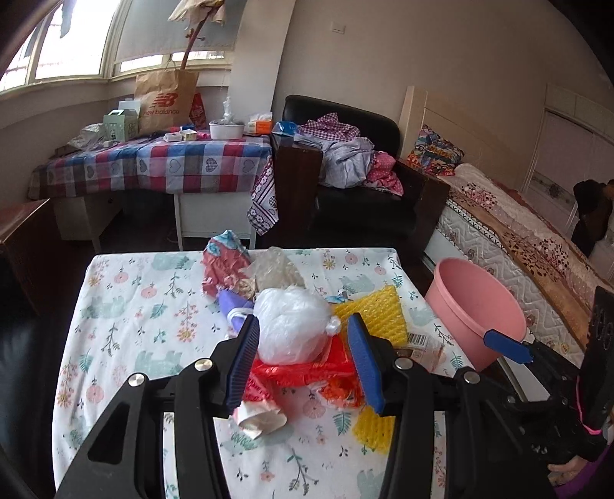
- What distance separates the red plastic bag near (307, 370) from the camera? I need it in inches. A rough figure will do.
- It's 6 inches away.
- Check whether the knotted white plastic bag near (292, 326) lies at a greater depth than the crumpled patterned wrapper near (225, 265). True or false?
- false
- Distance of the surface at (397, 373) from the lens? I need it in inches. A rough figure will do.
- 3 inches from the camera.
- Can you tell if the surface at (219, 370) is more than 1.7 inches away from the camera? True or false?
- true
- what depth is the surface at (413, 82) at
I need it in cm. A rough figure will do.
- Approximately 126 centimeters.
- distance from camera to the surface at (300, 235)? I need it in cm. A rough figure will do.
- Maybe 104 centimeters.
